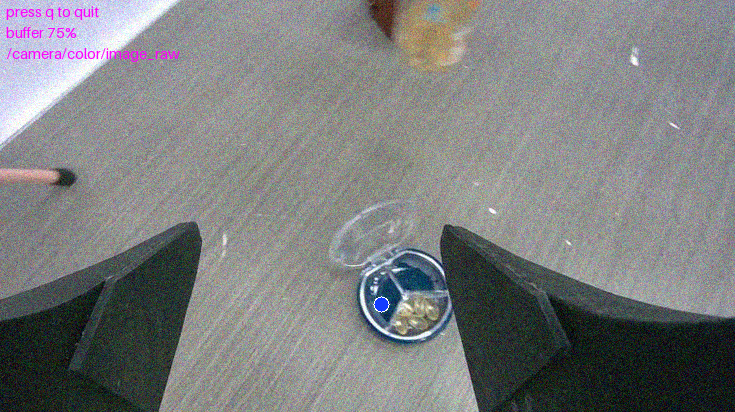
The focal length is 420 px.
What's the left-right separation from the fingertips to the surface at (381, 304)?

Right 46 millimetres

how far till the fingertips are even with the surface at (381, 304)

53 millimetres

